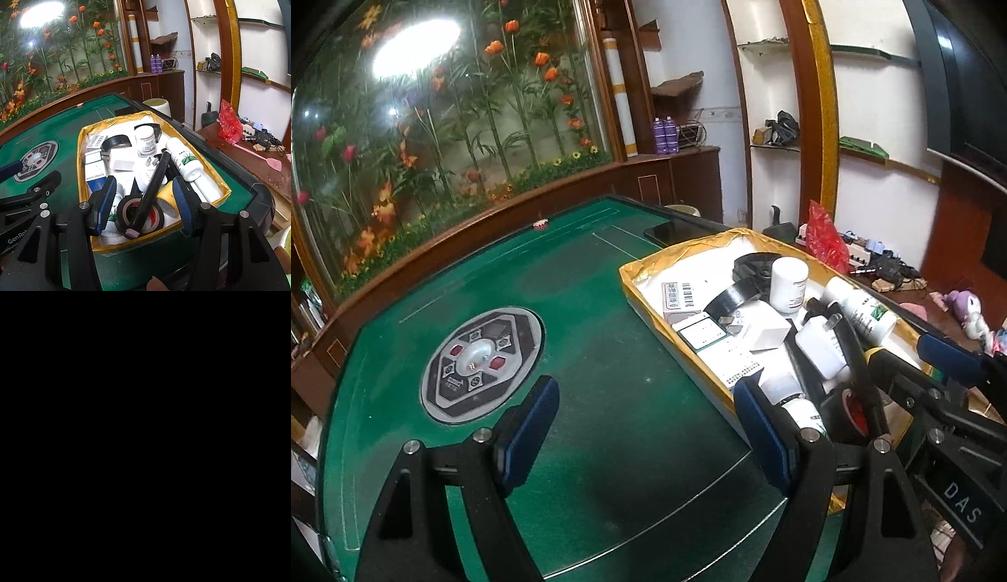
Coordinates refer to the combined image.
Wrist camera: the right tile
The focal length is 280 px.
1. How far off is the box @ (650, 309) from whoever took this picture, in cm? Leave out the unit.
20.8
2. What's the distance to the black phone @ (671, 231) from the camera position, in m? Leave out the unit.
0.406
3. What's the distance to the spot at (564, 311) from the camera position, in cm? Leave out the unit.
30.0
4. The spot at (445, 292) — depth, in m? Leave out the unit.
0.403
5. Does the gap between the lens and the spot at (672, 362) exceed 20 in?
nope
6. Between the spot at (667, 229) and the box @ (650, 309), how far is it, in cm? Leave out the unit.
24.0
